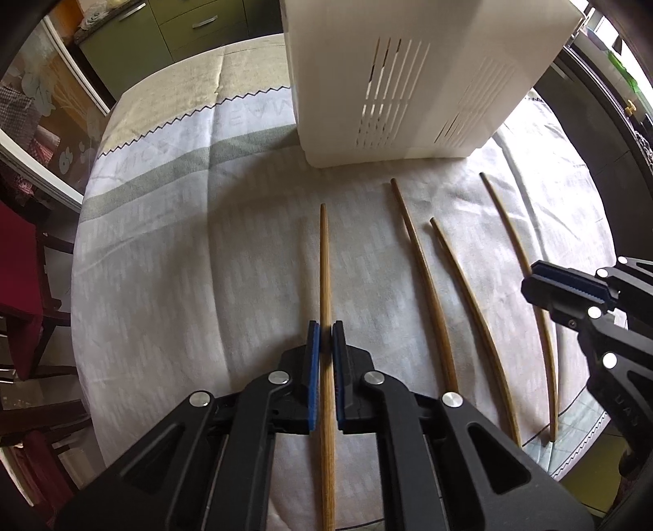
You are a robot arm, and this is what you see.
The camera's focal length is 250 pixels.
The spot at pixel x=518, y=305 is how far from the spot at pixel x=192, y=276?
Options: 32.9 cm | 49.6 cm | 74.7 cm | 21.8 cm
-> 21.8 cm
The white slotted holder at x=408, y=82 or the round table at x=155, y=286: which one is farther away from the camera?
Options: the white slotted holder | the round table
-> the round table
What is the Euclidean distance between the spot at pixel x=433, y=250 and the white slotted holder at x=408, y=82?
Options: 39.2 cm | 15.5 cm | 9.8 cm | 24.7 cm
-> 9.8 cm
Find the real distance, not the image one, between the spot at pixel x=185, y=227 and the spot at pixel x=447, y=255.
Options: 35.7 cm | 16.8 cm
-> 16.8 cm
